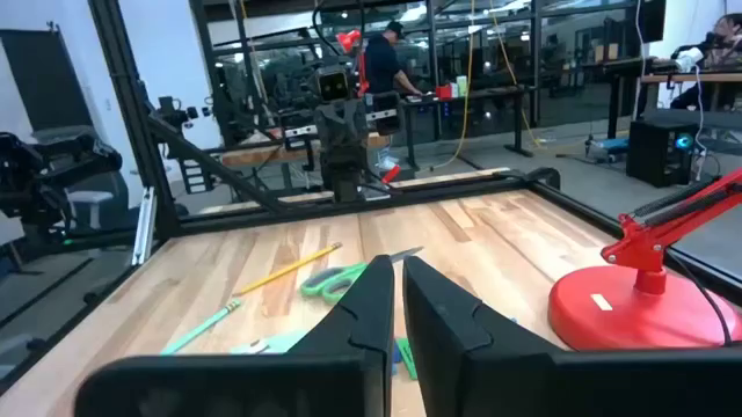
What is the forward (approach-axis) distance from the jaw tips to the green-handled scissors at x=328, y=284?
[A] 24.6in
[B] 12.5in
[B] 12.5in
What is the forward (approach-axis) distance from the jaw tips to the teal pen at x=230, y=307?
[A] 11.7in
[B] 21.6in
[A] 11.7in
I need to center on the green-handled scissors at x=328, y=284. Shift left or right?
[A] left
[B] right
[A] left
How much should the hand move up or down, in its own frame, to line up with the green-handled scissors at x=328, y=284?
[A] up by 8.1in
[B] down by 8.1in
[B] down by 8.1in
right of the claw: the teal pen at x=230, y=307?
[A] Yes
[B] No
[B] No
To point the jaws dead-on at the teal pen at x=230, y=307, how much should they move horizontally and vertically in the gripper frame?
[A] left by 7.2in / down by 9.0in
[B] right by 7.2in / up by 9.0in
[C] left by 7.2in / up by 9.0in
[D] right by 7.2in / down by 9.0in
[A] left by 7.2in / down by 9.0in
